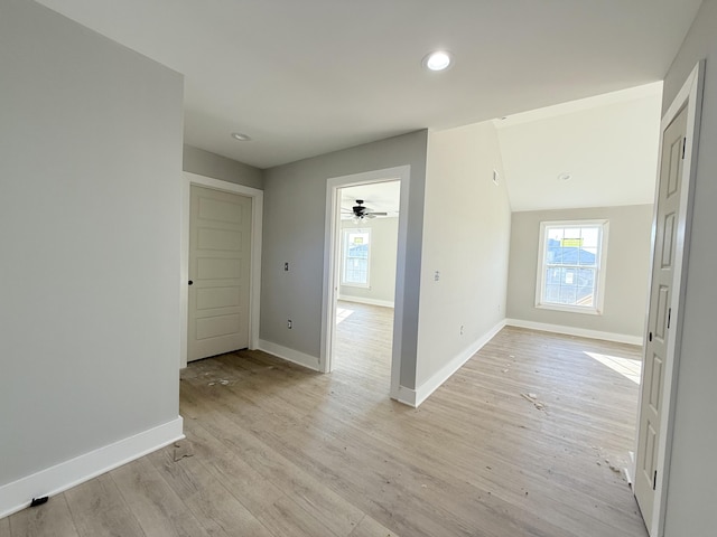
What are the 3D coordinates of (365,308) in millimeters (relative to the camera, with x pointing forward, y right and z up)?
(7785, 193, -1054)

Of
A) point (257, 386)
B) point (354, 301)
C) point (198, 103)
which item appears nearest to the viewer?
point (198, 103)

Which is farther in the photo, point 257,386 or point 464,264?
point 464,264

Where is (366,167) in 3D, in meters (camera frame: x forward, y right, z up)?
(2.93, 0.08, 1.01)

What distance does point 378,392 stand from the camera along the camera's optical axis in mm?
2906

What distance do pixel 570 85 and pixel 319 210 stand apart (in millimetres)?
2369

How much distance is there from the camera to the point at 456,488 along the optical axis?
5.61 ft

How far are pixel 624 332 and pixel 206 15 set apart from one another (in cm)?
682

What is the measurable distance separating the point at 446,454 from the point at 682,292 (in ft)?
5.24

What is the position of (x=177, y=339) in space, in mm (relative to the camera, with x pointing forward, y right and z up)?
(2037, -1255, -493)

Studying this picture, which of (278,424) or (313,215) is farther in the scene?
(313,215)

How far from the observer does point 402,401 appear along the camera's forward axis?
2.71 meters

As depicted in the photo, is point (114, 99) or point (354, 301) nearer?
point (114, 99)

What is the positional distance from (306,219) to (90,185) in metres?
2.05

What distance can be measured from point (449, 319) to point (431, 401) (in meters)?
0.94

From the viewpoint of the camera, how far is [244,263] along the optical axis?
12.8 ft

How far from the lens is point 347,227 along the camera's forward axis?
8.91m

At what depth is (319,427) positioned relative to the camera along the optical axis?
2.27 meters

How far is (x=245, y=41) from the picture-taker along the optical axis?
1.58m

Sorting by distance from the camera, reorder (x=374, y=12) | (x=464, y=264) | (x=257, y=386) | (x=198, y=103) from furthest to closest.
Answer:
(x=464, y=264) → (x=257, y=386) → (x=198, y=103) → (x=374, y=12)

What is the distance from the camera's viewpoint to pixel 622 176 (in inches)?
177

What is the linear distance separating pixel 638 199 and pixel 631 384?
3274mm

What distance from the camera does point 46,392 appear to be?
1.52m
